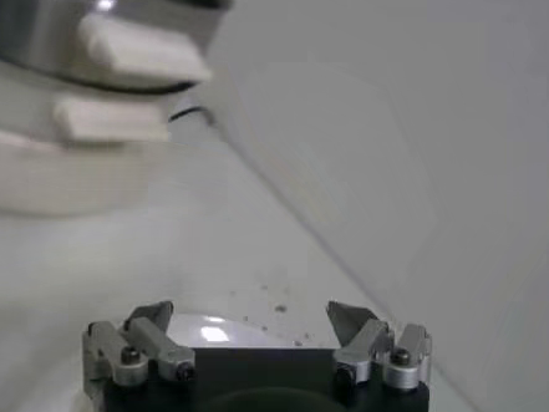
[request] The surface at (x=0, y=264) and the surface at (x=350, y=133): which of them is farther from the lens?
[reply] the surface at (x=350, y=133)
[request] The surface at (x=403, y=354) and the surface at (x=240, y=403): which of them is farther from the lens?
[reply] the surface at (x=403, y=354)
[request] The surface at (x=239, y=3) and the surface at (x=263, y=295): which of them is farther from the lens?
[reply] the surface at (x=239, y=3)
